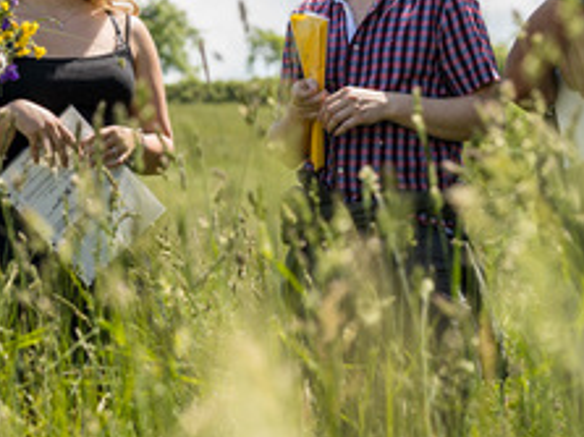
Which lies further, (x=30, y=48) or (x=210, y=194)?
(x=30, y=48)

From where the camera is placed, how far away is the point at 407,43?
386cm

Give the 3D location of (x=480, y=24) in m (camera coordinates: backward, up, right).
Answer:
(-3.90, 0.61, 0.60)

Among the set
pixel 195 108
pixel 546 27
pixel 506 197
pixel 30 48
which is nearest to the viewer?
pixel 506 197

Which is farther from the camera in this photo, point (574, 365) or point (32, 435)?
point (32, 435)

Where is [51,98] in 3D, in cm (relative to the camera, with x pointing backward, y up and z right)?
(-410, 40, -79)

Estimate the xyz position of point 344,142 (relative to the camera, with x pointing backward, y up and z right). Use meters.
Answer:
(-3.87, 0.24, 0.16)

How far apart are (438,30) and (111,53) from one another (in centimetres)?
114

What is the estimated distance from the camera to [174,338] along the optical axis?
2.30m

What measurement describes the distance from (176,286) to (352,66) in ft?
5.58

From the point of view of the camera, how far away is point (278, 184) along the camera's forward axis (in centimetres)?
237

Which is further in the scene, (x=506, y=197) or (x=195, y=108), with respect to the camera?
(x=195, y=108)

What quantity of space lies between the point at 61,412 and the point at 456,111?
1.86 m

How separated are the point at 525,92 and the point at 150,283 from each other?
51.8 inches

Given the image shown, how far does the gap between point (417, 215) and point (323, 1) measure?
2.76 feet

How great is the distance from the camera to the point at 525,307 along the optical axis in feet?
6.27

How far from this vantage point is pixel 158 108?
4280 mm

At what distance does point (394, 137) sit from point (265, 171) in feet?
5.21

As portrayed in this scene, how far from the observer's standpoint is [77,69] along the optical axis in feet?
13.5

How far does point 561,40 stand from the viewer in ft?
10.5

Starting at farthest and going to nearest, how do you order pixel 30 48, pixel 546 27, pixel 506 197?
pixel 30 48 → pixel 546 27 → pixel 506 197

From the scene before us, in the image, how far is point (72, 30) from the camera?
4.26 metres

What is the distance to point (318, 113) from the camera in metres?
3.76
